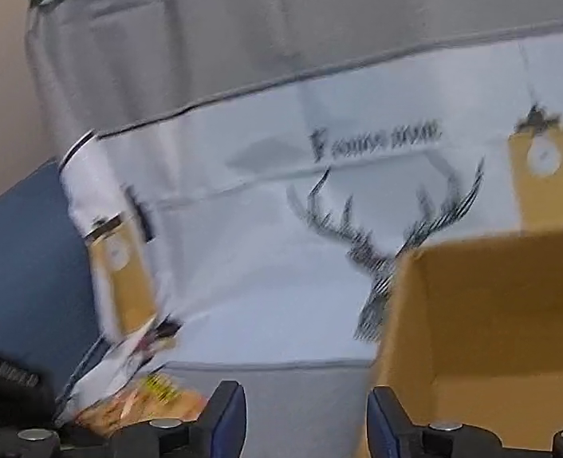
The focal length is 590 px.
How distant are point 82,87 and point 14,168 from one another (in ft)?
1.458

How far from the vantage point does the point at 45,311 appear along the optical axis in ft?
1.578

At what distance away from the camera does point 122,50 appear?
60.6 centimetres

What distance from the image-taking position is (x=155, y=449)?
8.9 cm

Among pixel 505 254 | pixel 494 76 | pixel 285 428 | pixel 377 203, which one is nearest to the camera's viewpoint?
pixel 505 254

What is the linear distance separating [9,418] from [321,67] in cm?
42.0

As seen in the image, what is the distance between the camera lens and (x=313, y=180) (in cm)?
58.2

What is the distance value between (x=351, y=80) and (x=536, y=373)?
1.054 ft

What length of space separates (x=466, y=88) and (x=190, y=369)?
1.150ft

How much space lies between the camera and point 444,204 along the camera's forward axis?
0.529 m

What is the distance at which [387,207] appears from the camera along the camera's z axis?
554 mm

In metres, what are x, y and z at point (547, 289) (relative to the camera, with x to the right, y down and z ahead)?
(0.153, 0.034, 0.319)

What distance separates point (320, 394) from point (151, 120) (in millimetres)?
340

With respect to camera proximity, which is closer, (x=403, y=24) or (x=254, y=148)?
(x=403, y=24)

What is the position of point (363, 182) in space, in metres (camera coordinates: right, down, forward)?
(0.077, -0.044, 0.562)

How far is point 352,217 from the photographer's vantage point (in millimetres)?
570

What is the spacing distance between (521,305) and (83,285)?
38.2 cm

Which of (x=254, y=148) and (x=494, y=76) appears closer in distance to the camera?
(x=494, y=76)

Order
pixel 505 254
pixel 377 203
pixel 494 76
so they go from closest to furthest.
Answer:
pixel 505 254
pixel 494 76
pixel 377 203

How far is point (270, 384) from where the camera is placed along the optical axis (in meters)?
0.461

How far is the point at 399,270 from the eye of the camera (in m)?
0.313

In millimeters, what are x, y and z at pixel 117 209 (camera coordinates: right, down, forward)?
(-159, -20, 564)

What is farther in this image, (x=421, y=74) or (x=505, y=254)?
(x=421, y=74)
